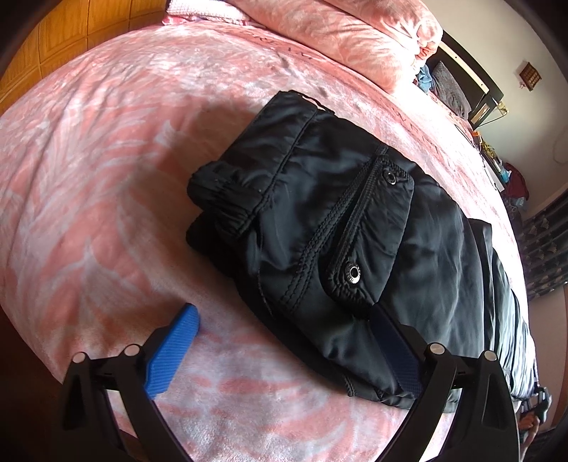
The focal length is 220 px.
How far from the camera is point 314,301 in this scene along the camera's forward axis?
0.099 meters

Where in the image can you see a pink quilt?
[337,32]

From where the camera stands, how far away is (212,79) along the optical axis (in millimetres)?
206

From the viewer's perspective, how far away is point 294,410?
95 mm

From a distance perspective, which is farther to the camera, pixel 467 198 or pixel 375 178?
pixel 467 198

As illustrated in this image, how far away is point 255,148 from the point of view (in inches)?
4.62

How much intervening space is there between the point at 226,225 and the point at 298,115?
0.106 m

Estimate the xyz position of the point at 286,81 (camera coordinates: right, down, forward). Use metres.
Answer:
(0.004, -0.237, 0.259)

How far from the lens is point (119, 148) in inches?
5.18

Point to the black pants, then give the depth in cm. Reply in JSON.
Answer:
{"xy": [337, 248], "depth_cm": 11.7}

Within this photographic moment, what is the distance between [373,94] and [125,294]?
531 mm

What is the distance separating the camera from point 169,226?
0.126m

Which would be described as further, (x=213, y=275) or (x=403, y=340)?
(x=213, y=275)

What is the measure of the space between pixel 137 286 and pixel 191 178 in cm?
7.0

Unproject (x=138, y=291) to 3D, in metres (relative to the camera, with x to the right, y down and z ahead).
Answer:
(-0.083, 0.028, 0.102)

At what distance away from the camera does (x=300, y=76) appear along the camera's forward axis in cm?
28.7

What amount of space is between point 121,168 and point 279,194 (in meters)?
0.128

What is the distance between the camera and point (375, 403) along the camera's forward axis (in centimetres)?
10.9

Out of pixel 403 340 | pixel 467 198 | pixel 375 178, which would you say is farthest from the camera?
pixel 467 198

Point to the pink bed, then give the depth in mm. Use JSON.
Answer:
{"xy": [106, 177], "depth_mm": 119}
